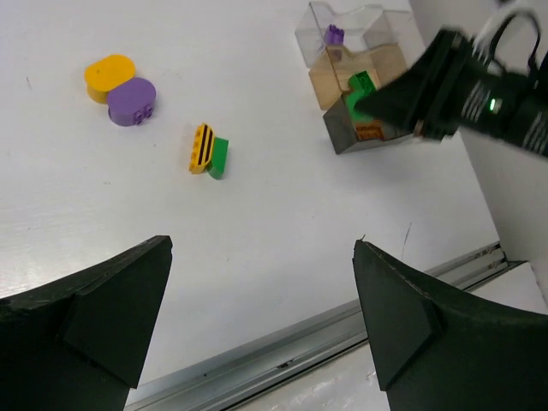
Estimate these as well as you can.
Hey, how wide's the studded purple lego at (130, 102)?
About 0.066 metres
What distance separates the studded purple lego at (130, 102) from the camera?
About 0.411 metres
